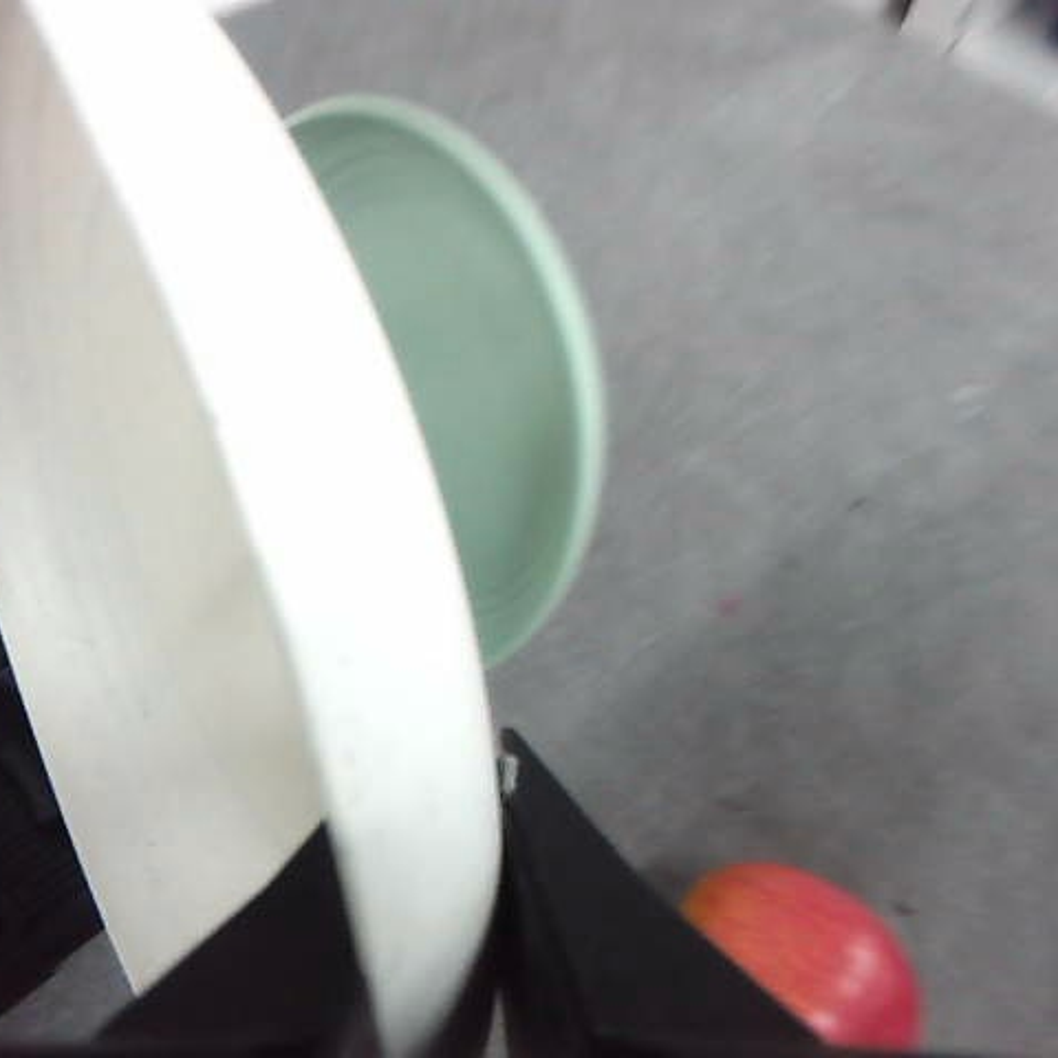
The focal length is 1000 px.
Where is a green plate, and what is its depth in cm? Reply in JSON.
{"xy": [470, 375], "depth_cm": 34.9}
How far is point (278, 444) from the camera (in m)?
0.074
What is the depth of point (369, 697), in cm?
7.6
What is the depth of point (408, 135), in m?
0.321
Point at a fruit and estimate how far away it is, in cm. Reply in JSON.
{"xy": [805, 951], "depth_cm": 29.0}
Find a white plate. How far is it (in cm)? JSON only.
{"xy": [162, 510], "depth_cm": 18.7}
